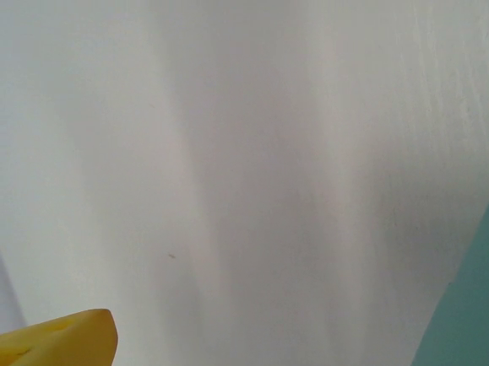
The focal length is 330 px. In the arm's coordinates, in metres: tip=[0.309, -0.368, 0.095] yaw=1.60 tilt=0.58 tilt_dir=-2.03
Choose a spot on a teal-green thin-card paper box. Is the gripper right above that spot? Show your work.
Teal-green thin-card paper box: at (477, 357)
Spot straight below the gripper: (354, 246)
Error right in the picture ≈ 0.050 m
Error up in the picture ≈ -0.001 m
Picture right, in the arm's axes = (cos(yaw), sin(yaw)) = (cos(1.60), sin(1.60)) = (-0.029, 1.000)
Picture up, in the arm's axes = (-sin(yaw), cos(yaw)) = (-1.000, -0.029)
Move = error right × picture right + error up × picture up = 0.050 × (-0.029, 1.000) + (-0.001) × (-1.000, -0.029) = (0.000, 0.050) m
Target = tip + move = (0.309, -0.368) + (0.000, 0.050) = (0.309, -0.318) m
Length of the move = √(0.000² + 0.050²) = 0.050 m
Lined up (within 0.02 m)? 0.050 ≥ 0.02, so no
